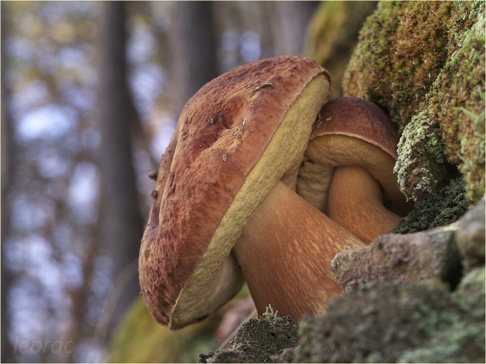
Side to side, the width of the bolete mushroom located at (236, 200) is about 0.123 meters.
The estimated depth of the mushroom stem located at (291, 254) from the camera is 0.309 meters.
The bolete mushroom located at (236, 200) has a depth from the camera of 0.276 meters.
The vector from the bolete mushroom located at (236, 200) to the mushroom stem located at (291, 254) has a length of 0.050 meters.
